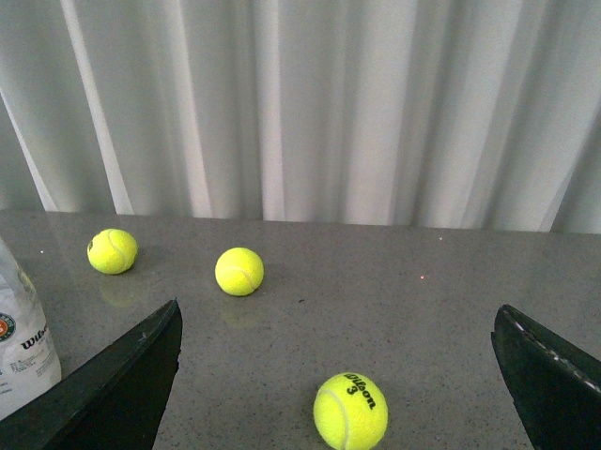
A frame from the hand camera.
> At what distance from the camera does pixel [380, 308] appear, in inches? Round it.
20 in
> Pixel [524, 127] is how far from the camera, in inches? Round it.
25 in
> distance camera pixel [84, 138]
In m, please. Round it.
0.69 m
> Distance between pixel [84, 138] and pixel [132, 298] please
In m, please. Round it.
0.35 m
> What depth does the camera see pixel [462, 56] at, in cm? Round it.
58 cm
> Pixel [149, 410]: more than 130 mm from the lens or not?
nope
